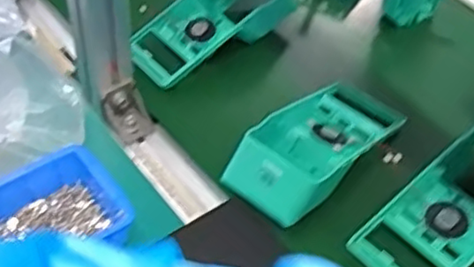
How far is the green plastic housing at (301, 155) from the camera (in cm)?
58.3
